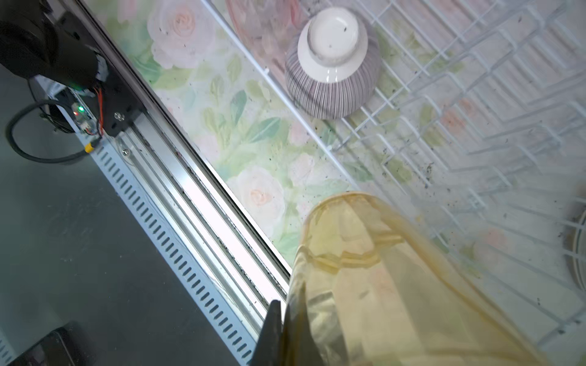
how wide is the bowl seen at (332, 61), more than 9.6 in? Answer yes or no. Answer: no
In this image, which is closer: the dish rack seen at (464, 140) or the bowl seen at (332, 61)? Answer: the bowl
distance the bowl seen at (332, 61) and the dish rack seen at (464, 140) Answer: 19.5 cm
